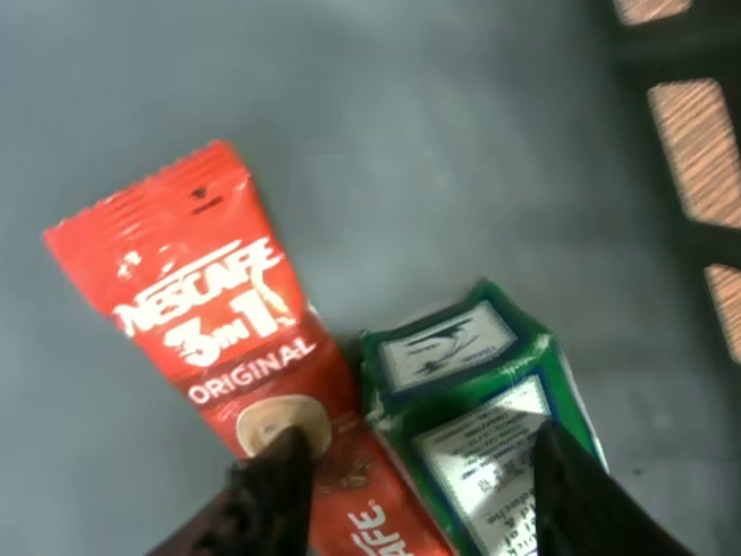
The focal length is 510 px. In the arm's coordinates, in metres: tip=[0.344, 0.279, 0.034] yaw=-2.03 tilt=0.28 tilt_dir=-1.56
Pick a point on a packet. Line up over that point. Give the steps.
Packet: at (465, 371)
Going straight down, the gripper lands at: (417, 454)
Gap right in the picture ≈ 0.005 m
Gap up in the picture ≈ 0.021 m
Picture right, in the arm's axes = (cos(yaw), sin(yaw)) = (cos(-2.03), sin(-2.03)) = (-0.443, -0.896)
Picture up, in the arm's axes = (-sin(yaw), cos(yaw)) = (0.896, -0.443)
Move = gap right * picture right + gap up * picture up = 0.005 * (-0.443, -0.896) + 0.021 * (0.896, -0.443) = (0.017, -0.014) m
Target = tip + move = (0.344, 0.279) + (0.017, -0.014) = (0.361, 0.265) m
Length of the move = sqrt(0.017^2 + (-0.014)^2) = 0.022 m
Lined up before the move (within 0.02 m)? 0.022 >= 0.02, so no
